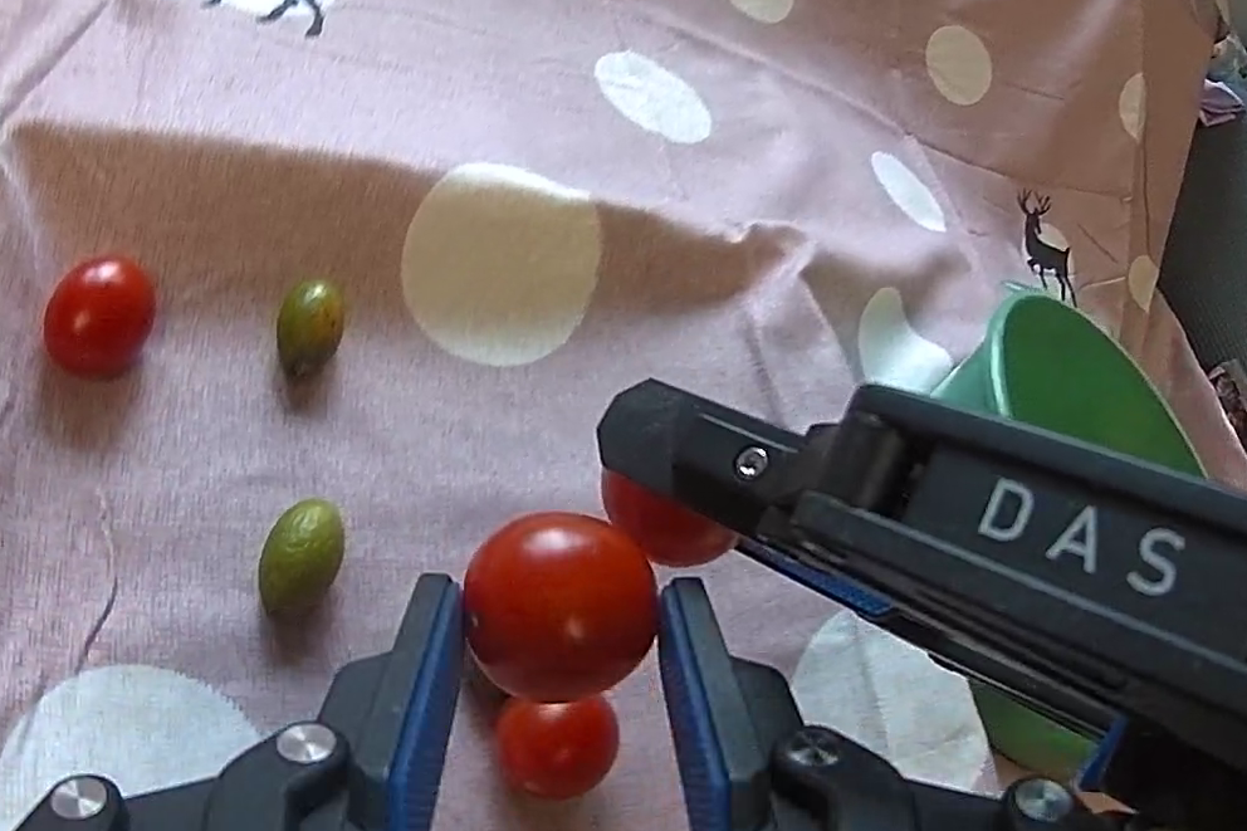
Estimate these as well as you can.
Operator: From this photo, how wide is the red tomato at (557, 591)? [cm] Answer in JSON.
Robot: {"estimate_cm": 3.0}
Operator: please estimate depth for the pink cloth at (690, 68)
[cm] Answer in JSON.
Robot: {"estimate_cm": 40.0}
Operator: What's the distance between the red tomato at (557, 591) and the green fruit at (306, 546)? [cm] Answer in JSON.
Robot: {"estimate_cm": 7.5}
